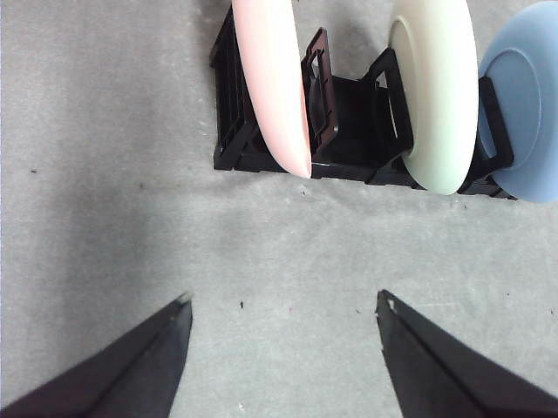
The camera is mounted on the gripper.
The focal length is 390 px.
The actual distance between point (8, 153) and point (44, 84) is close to 6 centimeters.
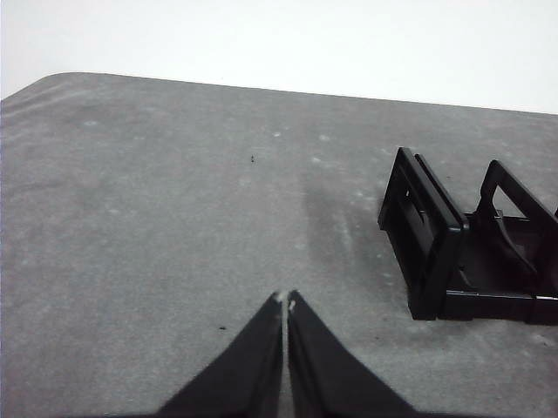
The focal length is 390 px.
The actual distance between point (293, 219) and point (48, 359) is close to 22 centimeters.
